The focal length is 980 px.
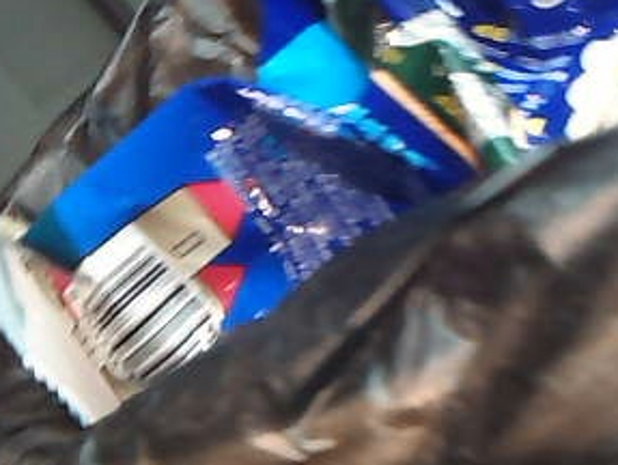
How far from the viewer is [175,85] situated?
297mm

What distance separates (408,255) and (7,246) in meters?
0.118

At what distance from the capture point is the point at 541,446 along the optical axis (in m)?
0.104

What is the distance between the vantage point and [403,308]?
4.53 inches

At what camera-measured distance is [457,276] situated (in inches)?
4.43

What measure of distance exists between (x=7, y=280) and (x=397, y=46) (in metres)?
0.099

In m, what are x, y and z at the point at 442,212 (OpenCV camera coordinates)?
(0.017, -0.003, 0.122)

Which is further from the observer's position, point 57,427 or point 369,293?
point 57,427

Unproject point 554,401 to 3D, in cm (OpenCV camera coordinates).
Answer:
(2.7, 1.8, 10.4)

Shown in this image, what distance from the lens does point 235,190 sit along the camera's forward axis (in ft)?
0.626

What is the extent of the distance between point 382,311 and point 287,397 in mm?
15

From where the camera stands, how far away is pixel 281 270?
0.190m

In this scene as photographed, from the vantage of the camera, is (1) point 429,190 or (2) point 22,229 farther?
(2) point 22,229

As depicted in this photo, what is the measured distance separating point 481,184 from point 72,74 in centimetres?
284.0

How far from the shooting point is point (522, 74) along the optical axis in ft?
0.639

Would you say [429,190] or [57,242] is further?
[57,242]

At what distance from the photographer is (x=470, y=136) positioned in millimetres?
153

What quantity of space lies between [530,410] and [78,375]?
129 millimetres

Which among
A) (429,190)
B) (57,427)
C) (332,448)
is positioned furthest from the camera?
(57,427)

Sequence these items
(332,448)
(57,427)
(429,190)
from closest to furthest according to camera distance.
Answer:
(332,448)
(429,190)
(57,427)

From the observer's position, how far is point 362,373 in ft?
0.374

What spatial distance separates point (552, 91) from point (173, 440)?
10.1 cm

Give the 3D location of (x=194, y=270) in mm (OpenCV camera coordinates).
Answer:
(-22, 8, 196)
